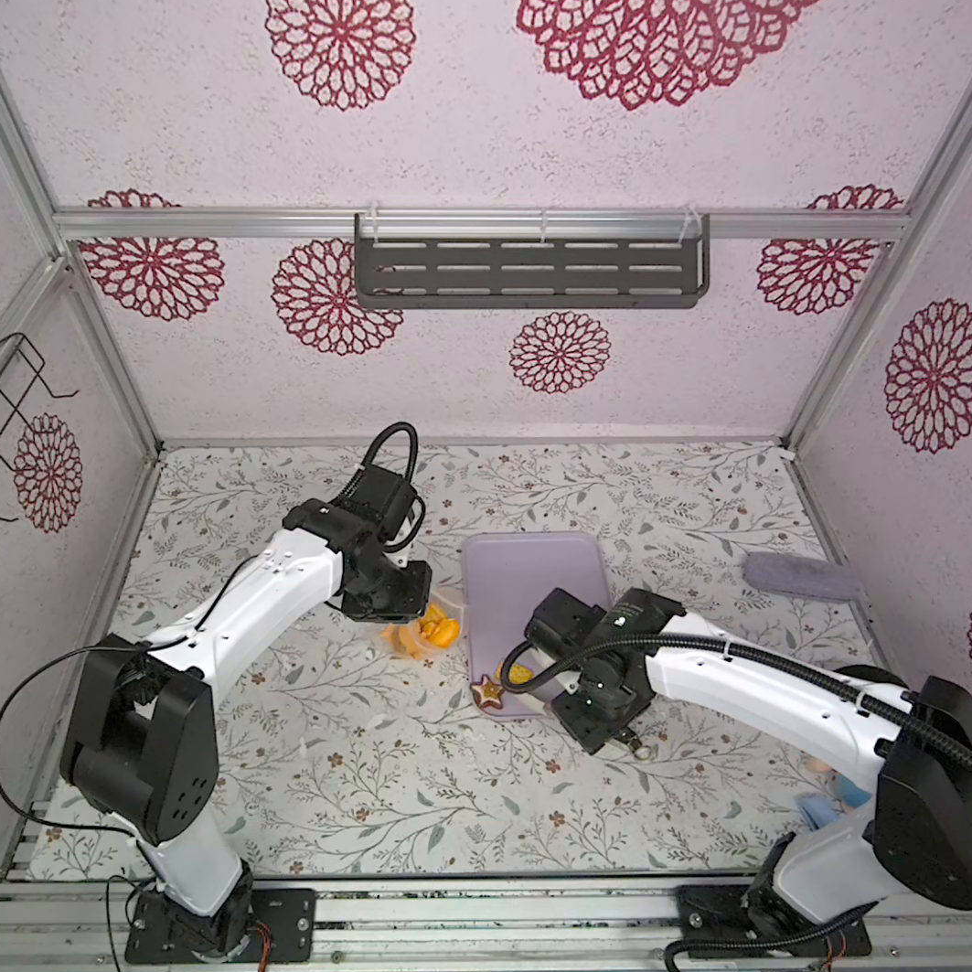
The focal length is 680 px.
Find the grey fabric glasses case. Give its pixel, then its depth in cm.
(790, 574), 102.0 cm
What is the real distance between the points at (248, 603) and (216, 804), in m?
0.444
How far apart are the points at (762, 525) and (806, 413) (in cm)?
24.6
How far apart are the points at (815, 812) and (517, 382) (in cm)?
76.7
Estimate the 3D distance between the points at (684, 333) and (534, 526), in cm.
40.1
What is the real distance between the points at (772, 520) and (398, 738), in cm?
70.6
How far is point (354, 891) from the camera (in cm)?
78.6
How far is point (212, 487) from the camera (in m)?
1.173
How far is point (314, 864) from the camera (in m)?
0.800
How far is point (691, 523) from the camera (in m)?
1.127
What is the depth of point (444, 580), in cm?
105.7
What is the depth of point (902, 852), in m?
0.461
